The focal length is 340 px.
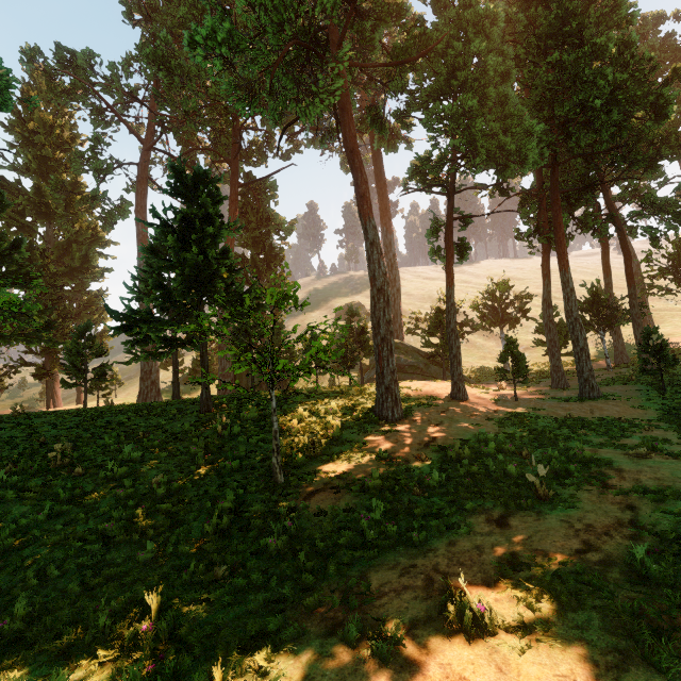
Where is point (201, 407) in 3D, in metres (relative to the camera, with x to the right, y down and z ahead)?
(-5.96, 2.86, 14.62)

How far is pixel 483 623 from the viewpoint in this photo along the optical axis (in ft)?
12.6

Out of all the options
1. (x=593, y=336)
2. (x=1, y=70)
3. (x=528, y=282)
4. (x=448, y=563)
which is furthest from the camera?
(x=528, y=282)

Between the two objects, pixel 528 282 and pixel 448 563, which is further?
pixel 528 282

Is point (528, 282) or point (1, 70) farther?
point (528, 282)

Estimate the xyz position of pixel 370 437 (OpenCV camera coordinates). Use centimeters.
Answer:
(109, 348, 1219)

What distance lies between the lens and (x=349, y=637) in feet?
13.1

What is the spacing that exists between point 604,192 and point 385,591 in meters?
30.8

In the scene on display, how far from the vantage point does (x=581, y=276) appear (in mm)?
68500

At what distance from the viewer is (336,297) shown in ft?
230

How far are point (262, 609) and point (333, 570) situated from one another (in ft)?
3.94

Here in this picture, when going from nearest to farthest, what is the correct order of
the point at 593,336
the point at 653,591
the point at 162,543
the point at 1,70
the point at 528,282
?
the point at 653,591 → the point at 162,543 → the point at 1,70 → the point at 593,336 → the point at 528,282

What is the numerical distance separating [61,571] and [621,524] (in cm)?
1000

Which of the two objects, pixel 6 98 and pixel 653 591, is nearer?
pixel 653 591

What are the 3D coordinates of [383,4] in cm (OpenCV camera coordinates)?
(237, -1846, 1872)

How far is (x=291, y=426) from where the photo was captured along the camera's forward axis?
40.8 ft

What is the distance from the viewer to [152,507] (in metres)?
8.08

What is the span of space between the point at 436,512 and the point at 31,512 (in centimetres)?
914

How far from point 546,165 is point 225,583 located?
88.2 ft

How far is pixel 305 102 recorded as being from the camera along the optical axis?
13.7 meters

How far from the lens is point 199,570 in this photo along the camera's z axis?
5.75 m

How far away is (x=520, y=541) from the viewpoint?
5793 millimetres

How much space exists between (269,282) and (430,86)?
891 inches
